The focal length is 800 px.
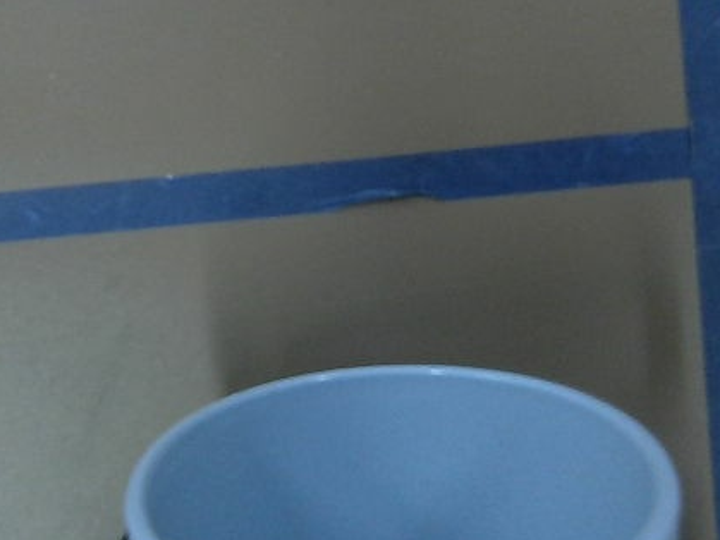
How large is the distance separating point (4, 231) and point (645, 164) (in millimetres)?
130

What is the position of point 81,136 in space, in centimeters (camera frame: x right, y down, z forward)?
(-5.6, -2.7, 15.9)

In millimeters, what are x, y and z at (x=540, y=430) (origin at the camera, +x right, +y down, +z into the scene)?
(32, 28, 145)

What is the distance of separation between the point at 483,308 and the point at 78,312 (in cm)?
8.3

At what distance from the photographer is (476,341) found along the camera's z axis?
0.542 feet

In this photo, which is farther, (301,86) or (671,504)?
(301,86)

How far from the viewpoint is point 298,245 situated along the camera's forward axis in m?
0.162

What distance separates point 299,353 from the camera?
16.4 centimetres

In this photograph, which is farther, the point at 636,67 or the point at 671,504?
the point at 636,67

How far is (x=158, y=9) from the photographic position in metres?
0.156

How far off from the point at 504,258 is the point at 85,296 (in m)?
0.086

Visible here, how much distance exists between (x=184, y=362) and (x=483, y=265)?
0.064 meters

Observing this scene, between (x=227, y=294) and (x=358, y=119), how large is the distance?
44mm

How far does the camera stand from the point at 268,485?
144 mm

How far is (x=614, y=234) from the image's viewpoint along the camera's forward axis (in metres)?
0.164

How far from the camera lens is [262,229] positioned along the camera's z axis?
162 mm

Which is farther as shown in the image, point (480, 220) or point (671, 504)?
point (480, 220)

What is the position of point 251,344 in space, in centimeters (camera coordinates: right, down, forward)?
(-2.2, 1.5, 16.4)

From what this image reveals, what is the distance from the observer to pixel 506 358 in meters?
0.166

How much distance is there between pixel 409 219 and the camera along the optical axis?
0.162 metres

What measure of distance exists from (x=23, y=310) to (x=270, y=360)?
5.2 centimetres
